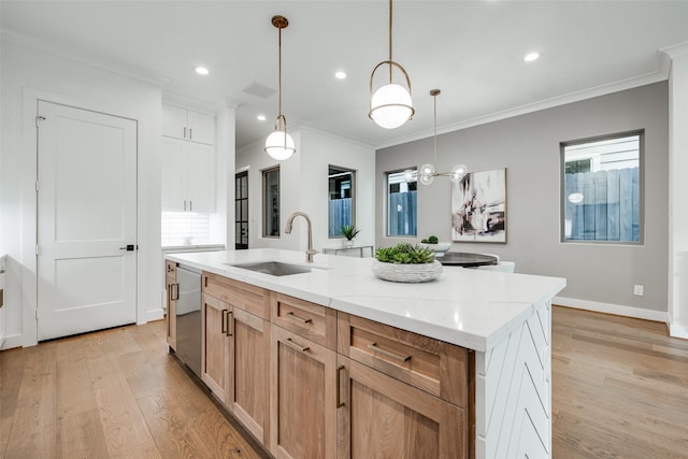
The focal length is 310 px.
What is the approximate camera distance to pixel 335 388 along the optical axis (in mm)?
1049

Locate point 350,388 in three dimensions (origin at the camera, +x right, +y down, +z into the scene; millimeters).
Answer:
(23, 534, 1026)

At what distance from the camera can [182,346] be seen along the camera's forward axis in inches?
90.3

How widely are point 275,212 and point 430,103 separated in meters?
3.25

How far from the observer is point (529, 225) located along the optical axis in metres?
4.37

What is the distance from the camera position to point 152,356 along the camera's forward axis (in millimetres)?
2613

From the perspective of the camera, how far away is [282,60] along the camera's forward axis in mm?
3211

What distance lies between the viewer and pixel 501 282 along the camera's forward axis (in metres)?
1.35

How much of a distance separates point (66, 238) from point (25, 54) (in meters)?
1.72

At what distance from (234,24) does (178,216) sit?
2623 mm

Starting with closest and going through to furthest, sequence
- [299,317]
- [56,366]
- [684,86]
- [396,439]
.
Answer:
[396,439]
[299,317]
[56,366]
[684,86]

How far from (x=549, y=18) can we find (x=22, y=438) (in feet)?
15.0

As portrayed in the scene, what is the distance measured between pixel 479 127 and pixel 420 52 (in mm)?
2310

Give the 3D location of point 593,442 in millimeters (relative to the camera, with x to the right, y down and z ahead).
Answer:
(1306, 1112, 1598)

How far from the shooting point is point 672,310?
3.03 m

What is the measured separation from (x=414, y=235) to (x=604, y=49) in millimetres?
3608

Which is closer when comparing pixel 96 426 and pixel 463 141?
pixel 96 426

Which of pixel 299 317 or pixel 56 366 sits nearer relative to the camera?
pixel 299 317

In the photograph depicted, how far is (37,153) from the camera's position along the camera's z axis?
2.86 metres

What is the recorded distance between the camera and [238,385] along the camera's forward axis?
161 centimetres

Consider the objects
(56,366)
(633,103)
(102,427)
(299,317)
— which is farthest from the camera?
(633,103)

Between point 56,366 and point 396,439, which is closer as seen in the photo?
point 396,439

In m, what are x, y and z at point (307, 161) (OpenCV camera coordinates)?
(-0.62, -1.16, 5.22)
